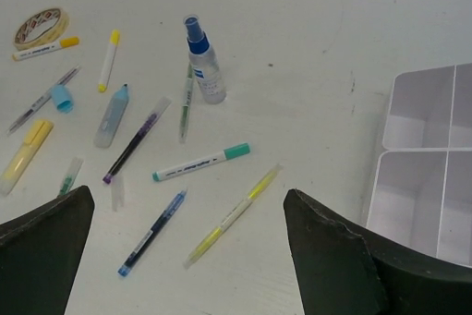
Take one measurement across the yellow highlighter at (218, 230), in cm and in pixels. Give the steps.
True size ≈ 15.5 cm
Edges: (185, 266), (280, 166)
Size in pixels = √((280 - 185)² + (266 - 166)²) = 138 px
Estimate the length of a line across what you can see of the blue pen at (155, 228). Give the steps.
True size ≈ 11.9 cm
Edges: (121, 274), (186, 189)
Size in pixels = √((186 - 121)² + (274 - 189)²) = 107 px
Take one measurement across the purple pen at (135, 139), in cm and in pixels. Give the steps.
True size ≈ 14.3 cm
Edges: (104, 181), (167, 98)
Size in pixels = √((167 - 104)² + (181 - 98)²) = 104 px
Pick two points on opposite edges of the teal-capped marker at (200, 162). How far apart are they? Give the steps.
True size ≈ 12.2 cm
Edges: (154, 178), (249, 147)
Size in pixels = √((249 - 154)² + (178 - 147)²) = 100 px
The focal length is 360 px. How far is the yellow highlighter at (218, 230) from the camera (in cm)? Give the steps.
Distance = focal length · true size / size in pixels = 360 · 15.5 / 138 = 40.4 cm
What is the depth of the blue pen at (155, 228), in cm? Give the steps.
Distance = focal length · true size / size in pixels = 360 · 11.9 / 107 = 40.0 cm
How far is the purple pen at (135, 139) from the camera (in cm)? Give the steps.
Distance = focal length · true size / size in pixels = 360 · 14.3 / 104 = 49.5 cm
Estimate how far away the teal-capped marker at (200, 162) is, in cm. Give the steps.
Distance = focal length · true size / size in pixels = 360 · 12.2 / 100 = 43.9 cm
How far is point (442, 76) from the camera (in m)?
0.345
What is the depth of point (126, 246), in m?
0.416
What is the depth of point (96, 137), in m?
0.497
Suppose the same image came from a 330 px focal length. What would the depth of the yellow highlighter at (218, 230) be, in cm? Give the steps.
Distance = focal length · true size / size in pixels = 330 · 15.5 / 138 = 37.1 cm
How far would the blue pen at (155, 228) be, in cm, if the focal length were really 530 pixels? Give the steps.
Distance = focal length · true size / size in pixels = 530 · 11.9 / 107 = 58.9 cm
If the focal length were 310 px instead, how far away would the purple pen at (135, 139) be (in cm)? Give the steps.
Distance = focal length · true size / size in pixels = 310 · 14.3 / 104 = 42.6 cm
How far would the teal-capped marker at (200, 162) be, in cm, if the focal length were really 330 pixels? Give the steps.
Distance = focal length · true size / size in pixels = 330 · 12.2 / 100 = 40.3 cm
